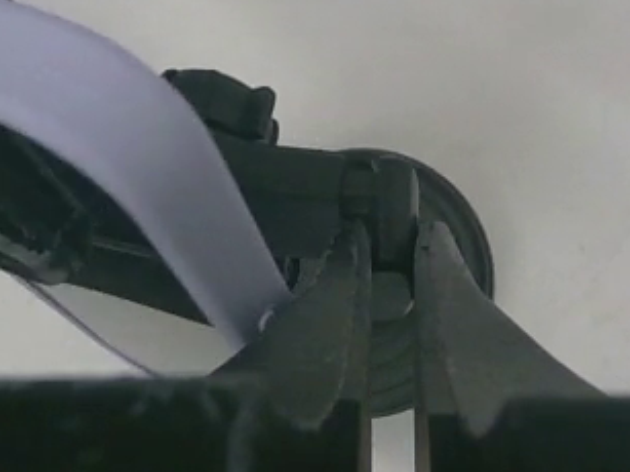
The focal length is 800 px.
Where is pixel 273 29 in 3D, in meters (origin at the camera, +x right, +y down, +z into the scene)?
(-0.020, -0.103, 0.394)

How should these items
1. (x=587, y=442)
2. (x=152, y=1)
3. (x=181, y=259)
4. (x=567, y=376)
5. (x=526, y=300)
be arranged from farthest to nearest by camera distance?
1. (x=152, y=1)
2. (x=526, y=300)
3. (x=181, y=259)
4. (x=567, y=376)
5. (x=587, y=442)

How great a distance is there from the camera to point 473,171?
358mm

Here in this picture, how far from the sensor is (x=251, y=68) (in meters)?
0.391

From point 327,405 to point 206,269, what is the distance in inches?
1.83

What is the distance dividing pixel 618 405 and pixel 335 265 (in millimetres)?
87

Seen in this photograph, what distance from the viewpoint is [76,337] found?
0.376 meters

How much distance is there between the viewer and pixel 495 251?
1.142 ft

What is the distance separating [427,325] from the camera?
0.097 meters

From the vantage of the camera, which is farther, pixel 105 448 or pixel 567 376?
pixel 567 376

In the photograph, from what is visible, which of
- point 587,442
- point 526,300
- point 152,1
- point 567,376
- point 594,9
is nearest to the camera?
point 587,442

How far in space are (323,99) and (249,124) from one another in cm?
23.8

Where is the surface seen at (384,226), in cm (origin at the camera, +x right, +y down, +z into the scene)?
(1.2, -0.2, 13.9)

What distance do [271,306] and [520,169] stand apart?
0.821 feet

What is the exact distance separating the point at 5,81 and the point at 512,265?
28.2 cm

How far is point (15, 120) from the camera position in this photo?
0.304ft

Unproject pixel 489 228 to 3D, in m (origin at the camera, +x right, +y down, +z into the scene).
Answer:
(0.078, -0.003, 0.351)

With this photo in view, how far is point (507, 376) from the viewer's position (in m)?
0.079

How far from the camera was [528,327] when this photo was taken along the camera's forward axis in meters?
0.338

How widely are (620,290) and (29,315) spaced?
0.263 metres

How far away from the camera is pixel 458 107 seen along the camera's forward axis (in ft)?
1.204

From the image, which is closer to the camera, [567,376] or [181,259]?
[567,376]

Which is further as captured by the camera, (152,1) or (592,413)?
(152,1)
